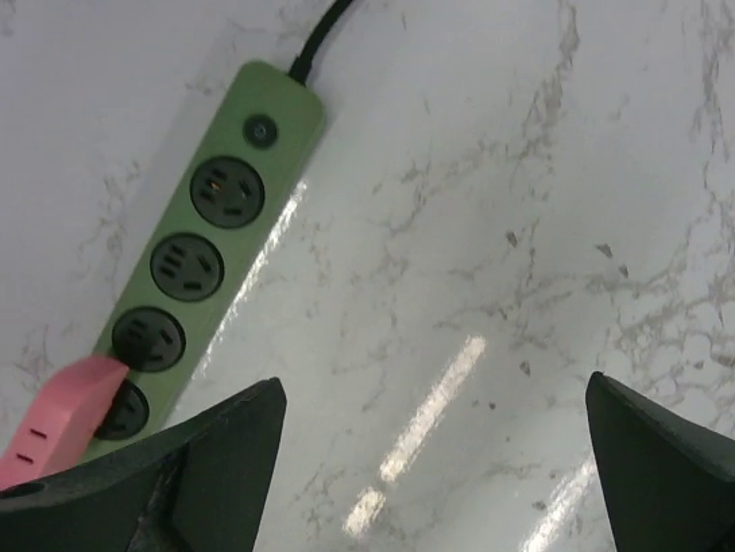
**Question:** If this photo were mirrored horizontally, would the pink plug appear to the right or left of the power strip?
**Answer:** right

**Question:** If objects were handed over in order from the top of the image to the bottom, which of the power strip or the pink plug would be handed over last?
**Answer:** the pink plug

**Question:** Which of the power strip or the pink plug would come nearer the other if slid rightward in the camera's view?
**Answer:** the pink plug

